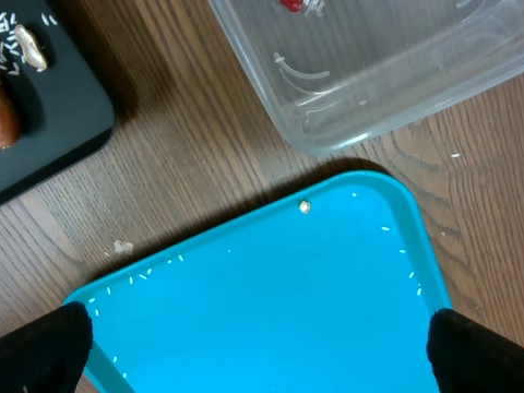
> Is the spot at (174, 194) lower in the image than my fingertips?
No.
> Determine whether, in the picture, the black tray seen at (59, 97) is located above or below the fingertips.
Above.
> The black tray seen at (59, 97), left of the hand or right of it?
Left.
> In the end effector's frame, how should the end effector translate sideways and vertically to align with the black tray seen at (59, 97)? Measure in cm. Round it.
Left by 14 centimetres / up by 3 centimetres.
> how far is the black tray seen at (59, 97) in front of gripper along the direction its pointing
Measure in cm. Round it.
~17 centimetres.
